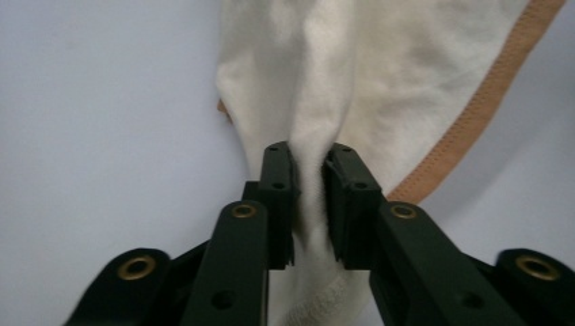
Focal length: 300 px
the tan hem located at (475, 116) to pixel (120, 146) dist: 18 centimetres
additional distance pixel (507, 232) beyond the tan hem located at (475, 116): 3 centimetres
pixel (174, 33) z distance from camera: 22 centimetres
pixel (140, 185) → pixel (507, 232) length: 19 centimetres
